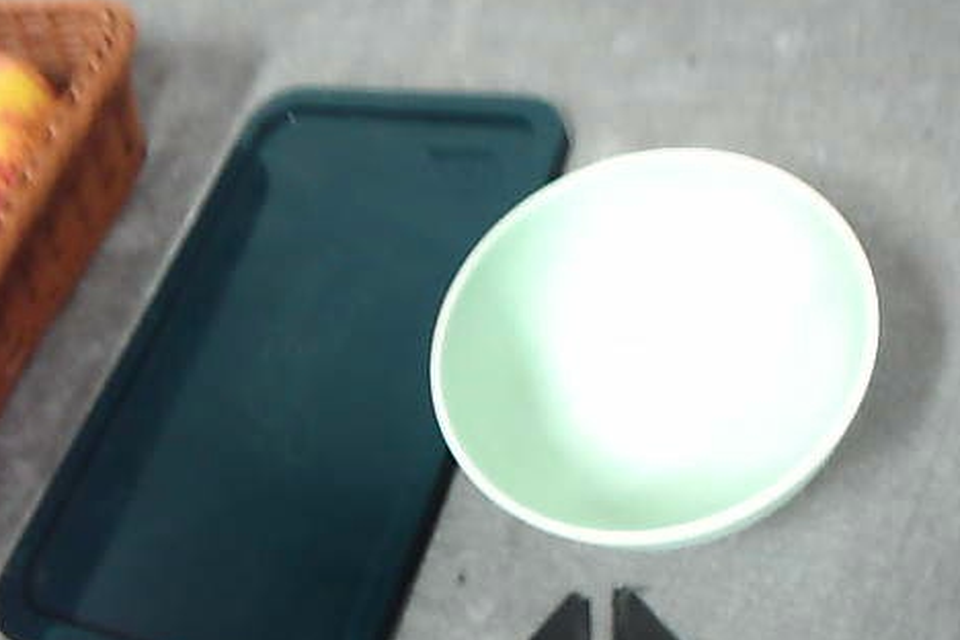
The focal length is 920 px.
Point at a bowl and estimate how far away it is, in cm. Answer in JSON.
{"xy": [655, 349], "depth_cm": 34.2}
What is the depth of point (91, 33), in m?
0.426
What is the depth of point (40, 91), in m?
0.408
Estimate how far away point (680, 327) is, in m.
0.343
